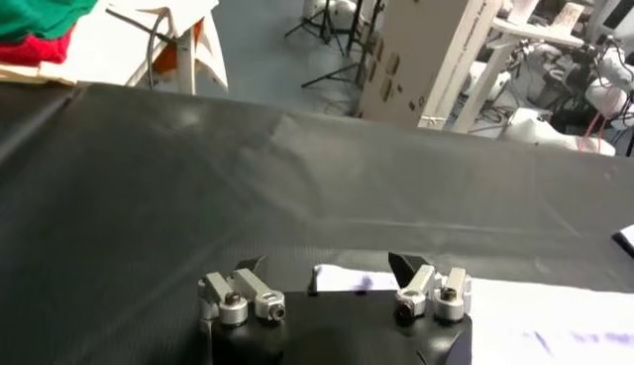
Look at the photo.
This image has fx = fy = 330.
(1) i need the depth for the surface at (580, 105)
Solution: Approx. 1.935 meters
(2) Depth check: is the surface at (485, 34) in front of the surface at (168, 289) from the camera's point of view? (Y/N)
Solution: N
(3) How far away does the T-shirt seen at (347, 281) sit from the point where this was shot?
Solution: Approx. 0.233 meters
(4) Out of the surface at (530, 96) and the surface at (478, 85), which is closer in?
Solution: The surface at (478, 85)
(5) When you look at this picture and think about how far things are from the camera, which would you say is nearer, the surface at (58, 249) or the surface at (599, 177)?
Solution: The surface at (58, 249)
